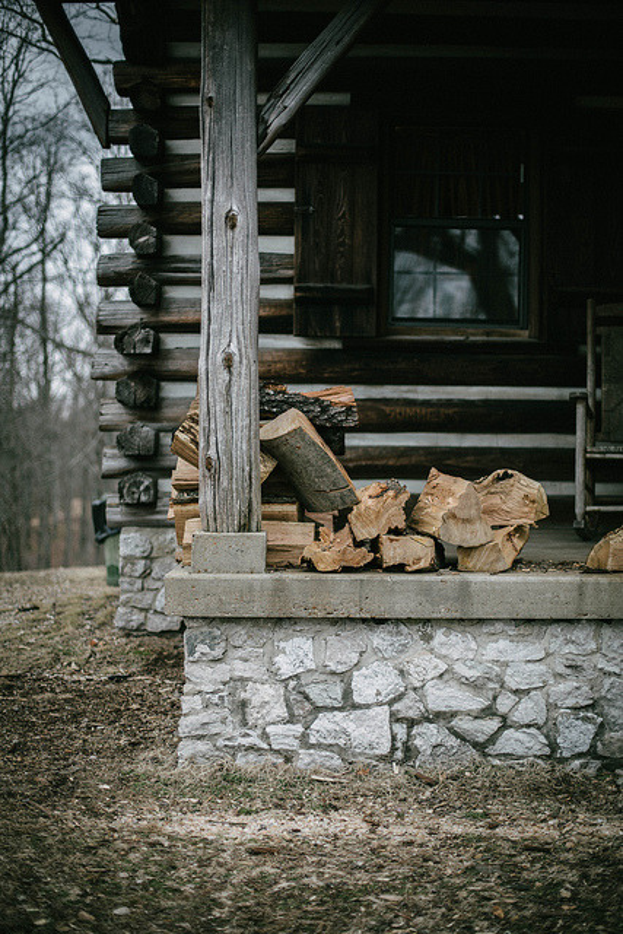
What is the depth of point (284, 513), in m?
3.502
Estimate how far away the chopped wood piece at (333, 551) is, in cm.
330.1
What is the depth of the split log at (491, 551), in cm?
335.2
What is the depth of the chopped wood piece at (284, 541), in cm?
348.0
